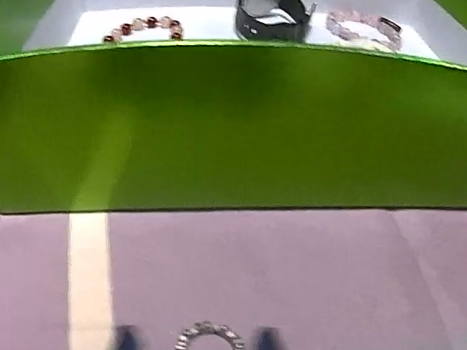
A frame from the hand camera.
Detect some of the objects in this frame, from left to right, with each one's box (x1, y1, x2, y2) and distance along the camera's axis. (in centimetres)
red beaded bracelet: [102, 16, 183, 43]; 24.4 cm
pink beaded bracelet: [326, 11, 402, 52]; 25.6 cm

